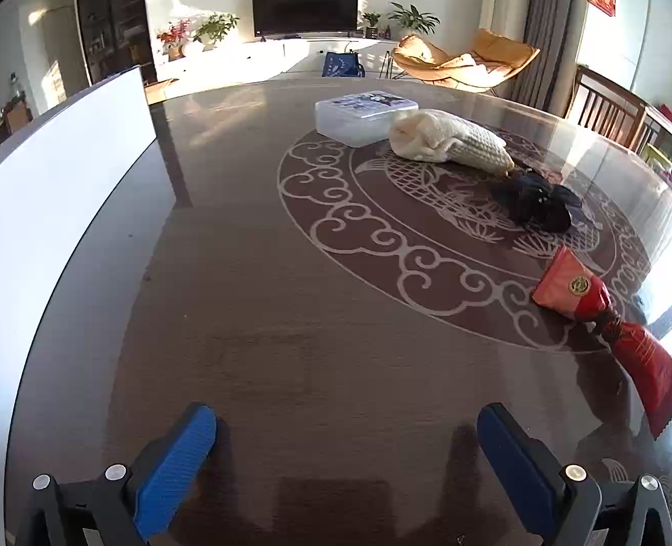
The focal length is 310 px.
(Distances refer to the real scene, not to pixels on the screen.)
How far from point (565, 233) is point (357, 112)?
19.3 cm

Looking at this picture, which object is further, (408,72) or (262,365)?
(408,72)

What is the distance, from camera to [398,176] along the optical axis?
0.226 m

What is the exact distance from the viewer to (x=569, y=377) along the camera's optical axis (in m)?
0.117

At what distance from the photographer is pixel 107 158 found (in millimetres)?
217

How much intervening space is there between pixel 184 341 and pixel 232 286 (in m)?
0.037

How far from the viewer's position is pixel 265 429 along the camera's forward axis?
0.347 feet

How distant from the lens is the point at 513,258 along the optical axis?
17.1cm

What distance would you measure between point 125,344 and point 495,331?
0.185 meters

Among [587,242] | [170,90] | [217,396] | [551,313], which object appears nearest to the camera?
[217,396]

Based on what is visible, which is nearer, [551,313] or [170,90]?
[551,313]

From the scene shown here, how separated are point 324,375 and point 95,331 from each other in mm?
131

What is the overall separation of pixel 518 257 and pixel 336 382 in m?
0.137

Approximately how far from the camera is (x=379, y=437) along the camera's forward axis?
4.09 inches

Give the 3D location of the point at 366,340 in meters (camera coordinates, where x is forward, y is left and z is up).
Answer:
(0.133, -0.013, -0.029)

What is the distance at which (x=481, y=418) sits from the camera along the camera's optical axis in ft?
0.320

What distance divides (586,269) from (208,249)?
213 millimetres

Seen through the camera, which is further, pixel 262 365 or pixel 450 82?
pixel 450 82

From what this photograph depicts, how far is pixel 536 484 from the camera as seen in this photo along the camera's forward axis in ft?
0.176

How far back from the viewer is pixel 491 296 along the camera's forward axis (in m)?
0.150

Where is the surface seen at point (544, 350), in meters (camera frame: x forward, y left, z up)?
(0.128, -0.105, -0.035)

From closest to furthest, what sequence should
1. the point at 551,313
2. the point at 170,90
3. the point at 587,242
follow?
1. the point at 551,313
2. the point at 587,242
3. the point at 170,90

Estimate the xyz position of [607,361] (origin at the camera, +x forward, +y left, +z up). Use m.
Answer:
(0.121, -0.154, -0.043)
